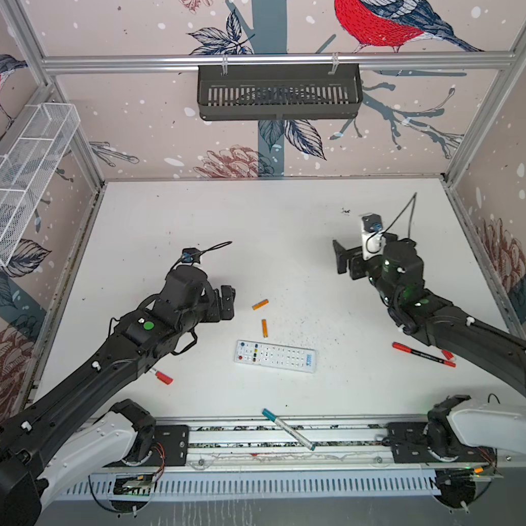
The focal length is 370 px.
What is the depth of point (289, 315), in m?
0.938
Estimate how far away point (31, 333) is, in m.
0.935
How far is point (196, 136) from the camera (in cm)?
117.5
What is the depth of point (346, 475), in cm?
71.3
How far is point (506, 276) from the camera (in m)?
1.008
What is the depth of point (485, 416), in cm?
56.4
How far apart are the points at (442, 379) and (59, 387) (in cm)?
77.4
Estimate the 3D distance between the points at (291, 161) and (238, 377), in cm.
70.2
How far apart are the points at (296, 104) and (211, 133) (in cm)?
27.8
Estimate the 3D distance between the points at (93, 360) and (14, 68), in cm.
76.3
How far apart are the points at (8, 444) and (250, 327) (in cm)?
56.5
